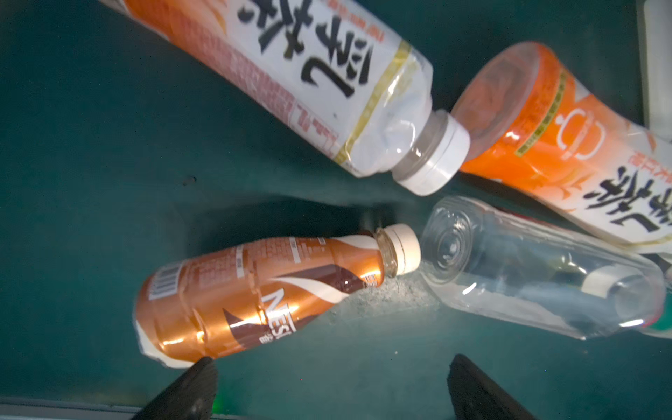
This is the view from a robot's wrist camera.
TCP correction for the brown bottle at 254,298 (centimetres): left 4.0 and up 0.1
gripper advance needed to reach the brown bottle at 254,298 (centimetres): 3.5
